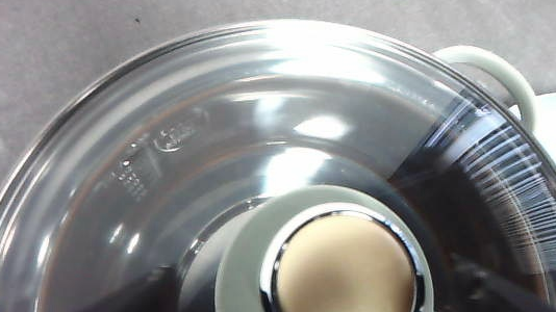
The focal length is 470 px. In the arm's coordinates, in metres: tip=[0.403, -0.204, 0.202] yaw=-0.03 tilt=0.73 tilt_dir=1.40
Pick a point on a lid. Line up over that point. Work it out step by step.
Lid: at (186, 158)
Spot straight below the gripper: (315, 275)
Error right in the picture ~ -0.052 m
Error up in the picture ~ 0.066 m
Picture right, in the arm's axes = (cos(yaw), sin(yaw)) = (cos(-0.03), sin(-0.03)) = (1.000, -0.030)
Picture up, in the arm's axes = (-sin(yaw), cos(yaw)) = (0.030, 1.000)
Move = error right * picture right + error up * picture up = -0.052 * (1.000, -0.030) + 0.066 * (0.030, 1.000) = (-0.050, 0.068) m
Target = tip + move = (0.403, -0.204) + (-0.050, 0.068) = (0.353, -0.136) m
Distance to move = sqrt((-0.050)**2 + 0.068**2) = 0.084 m
Lined up to begin with (within 0.02 m)? 0.084 >= 0.02, so no
